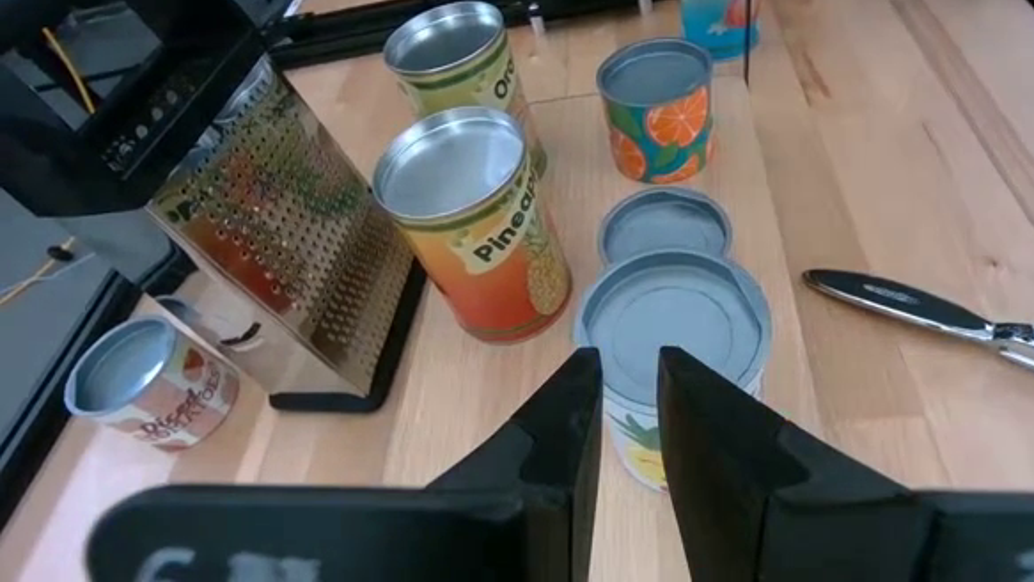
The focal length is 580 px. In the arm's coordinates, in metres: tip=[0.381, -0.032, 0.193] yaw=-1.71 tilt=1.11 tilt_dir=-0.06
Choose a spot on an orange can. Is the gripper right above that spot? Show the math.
Orange can: at (655, 107)
Spot straight below the gripper: below the image
Gap right in the image ~ 0.021 m
Gap up in the image ~ 0.208 m
Image right, in the arm's axes = (cos(yaw), sin(yaw)) = (cos(-1.71), sin(-1.71)) = (-0.139, -0.990)
Image up, in the arm's axes = (-sin(yaw), cos(yaw)) = (0.990, -0.139)
Move = gap right * image right + gap up * image up = 0.021 * (-0.139, -0.990) + 0.208 * (0.990, -0.139) = (0.203, -0.050) m
Goal = tip + move = (0.381, -0.032) + (0.203, -0.050) = (0.584, -0.082) m
Length of the move = sqrt(0.203**2 + (-0.050)**2) = 0.209 m
Lined up (within 0.02 m)? 0.209 >= 0.02, so no
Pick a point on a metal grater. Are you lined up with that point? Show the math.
Metal grater: at (293, 217)
Spot straight below the gripper: below the image
Gap right in the image ~ -0.169 m
Gap up in the image ~ 0.159 m
Image right, in the arm's axes = (cos(yaw), sin(yaw)) = (cos(-1.71), sin(-1.71)) = (-0.139, -0.990)
Image up, in the arm's axes = (-sin(yaw), cos(yaw)) = (0.990, -0.139)
Move = gap right * image right + gap up * image up = -0.169 * (-0.139, -0.990) + 0.159 * (0.990, -0.139) = (0.181, 0.145) m
Goal = tip + move = (0.381, -0.032) + (0.181, 0.145) = (0.562, 0.113) m
Length of the move = sqrt(0.181**2 + 0.145**2) = 0.232 m
Lined up (within 0.02 m)? 0.232 >= 0.02, so no
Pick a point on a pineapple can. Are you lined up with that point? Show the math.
Pineapple can: at (465, 215)
Spot straight below the gripper: below the image
Gap right in the image ~ -0.061 m
Gap up in the image ~ 0.109 m
Image right, in the arm's axes = (cos(yaw), sin(yaw)) = (cos(-1.71), sin(-1.71)) = (-0.139, -0.990)
Image up, in the arm's axes = (-sin(yaw), cos(yaw)) = (0.990, -0.139)
Move = gap right * image right + gap up * image up = -0.061 * (-0.139, -0.990) + 0.109 * (0.990, -0.139) = (0.116, 0.045) m
Goal = tip + move = (0.381, -0.032) + (0.116, 0.045) = (0.497, 0.013) m
Length of the move = sqrt(0.116**2 + 0.045**2) = 0.124 m
Lined up (within 0.02 m)? 0.124 >= 0.02, so no
